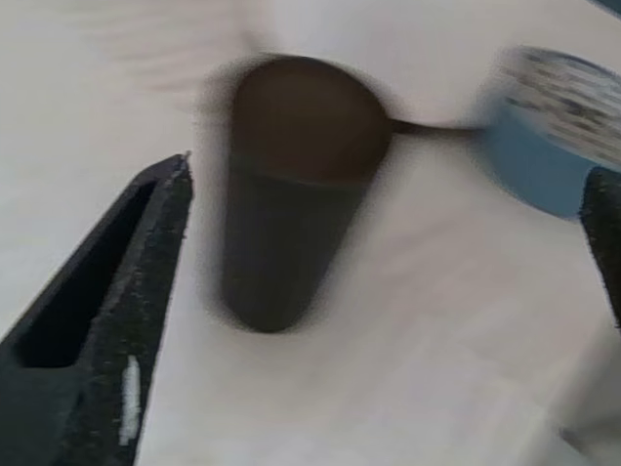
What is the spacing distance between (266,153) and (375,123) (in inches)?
2.06

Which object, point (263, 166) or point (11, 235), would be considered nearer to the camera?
point (263, 166)

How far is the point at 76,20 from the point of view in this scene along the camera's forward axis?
468mm

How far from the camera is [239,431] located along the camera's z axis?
29.1 centimetres

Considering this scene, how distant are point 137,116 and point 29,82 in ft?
0.241

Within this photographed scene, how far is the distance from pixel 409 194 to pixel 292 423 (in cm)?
17.5

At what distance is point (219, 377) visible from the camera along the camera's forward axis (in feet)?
1.006

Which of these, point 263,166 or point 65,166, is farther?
point 65,166

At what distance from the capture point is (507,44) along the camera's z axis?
1.303 ft

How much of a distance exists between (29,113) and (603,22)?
21.27 inches

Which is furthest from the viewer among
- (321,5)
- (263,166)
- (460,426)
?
(321,5)

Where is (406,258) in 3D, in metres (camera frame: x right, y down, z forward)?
(0.057, 0.015, 0.377)

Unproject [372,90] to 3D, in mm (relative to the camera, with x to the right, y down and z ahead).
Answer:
(28, -64, 283)

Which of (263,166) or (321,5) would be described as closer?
(263,166)

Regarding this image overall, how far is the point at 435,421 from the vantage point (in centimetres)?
31.3

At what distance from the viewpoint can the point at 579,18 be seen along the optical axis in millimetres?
632

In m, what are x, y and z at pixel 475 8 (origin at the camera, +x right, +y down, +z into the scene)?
(0.096, -0.131, 0.364)

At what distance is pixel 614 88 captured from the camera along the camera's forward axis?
1.464ft

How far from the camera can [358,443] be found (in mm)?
299

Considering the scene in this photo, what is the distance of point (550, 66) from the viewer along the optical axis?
0.445 metres

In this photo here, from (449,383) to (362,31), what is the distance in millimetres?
213

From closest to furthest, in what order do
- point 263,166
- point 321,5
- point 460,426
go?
point 263,166, point 460,426, point 321,5

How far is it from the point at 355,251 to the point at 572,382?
5.36 inches
